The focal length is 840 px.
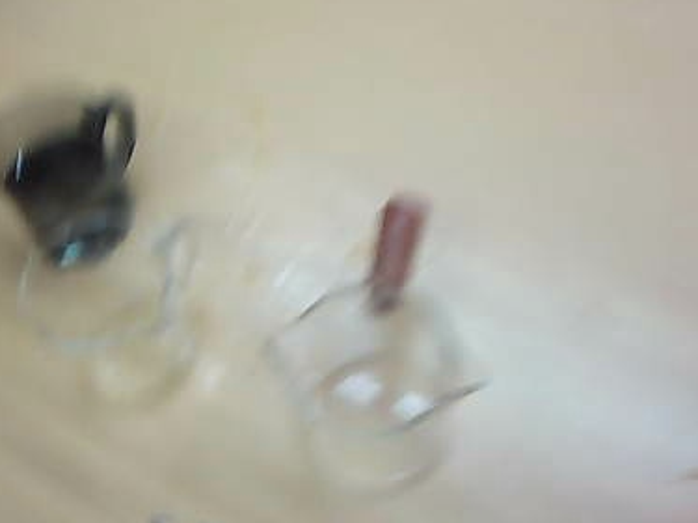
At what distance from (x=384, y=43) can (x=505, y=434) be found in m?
0.22

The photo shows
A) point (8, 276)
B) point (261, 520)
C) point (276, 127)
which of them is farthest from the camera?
point (276, 127)

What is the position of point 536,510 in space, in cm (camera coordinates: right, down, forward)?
(6.7, 8.9, 31.8)

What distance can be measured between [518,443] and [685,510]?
0.193 feet

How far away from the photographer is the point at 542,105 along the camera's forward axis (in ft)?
1.36

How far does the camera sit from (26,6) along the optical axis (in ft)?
1.62

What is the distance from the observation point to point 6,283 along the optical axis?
39.0 cm

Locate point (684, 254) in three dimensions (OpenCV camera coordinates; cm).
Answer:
(13.7, -0.4, 36.6)

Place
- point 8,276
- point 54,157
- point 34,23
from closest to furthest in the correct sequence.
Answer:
point 54,157 → point 8,276 → point 34,23

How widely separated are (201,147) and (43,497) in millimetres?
182

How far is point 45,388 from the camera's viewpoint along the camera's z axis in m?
0.36

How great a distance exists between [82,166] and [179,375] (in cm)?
10.2

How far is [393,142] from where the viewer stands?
411mm

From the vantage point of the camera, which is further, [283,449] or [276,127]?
[276,127]

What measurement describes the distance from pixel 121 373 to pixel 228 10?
8.85 inches

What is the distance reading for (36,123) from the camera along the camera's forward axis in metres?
0.37

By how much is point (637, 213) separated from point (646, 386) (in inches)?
3.13

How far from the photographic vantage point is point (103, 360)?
14.31 inches

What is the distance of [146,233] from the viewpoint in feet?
1.30

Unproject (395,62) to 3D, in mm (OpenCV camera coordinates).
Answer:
(24, -103, 438)

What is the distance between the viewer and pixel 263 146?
418 mm

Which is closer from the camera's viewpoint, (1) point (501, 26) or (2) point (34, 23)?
(1) point (501, 26)

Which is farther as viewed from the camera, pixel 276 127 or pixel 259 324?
pixel 276 127
